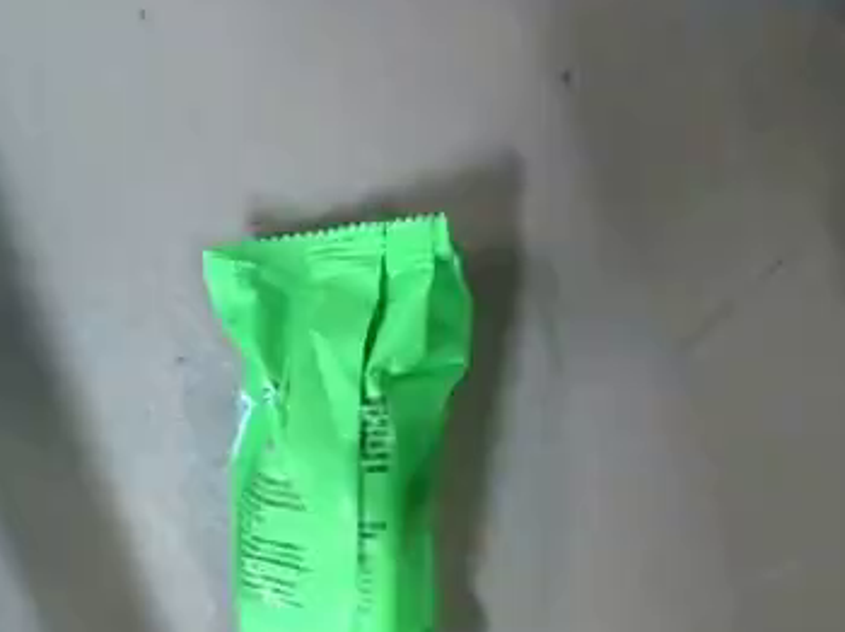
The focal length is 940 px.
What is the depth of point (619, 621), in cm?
23.9
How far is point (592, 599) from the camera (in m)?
0.238
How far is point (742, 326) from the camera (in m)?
0.209
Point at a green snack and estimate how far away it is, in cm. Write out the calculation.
Position in the image: (339, 452)
Opposite edges: (229, 466), (441, 451)
Span in the image = √((441 − 229)² + (466 − 451)²) = 213 px
Real span ≈ 4.9 cm
Depth = focal length × real span ÷ span in the image = 940 × 4.9 ÷ 213 = 21.6 cm
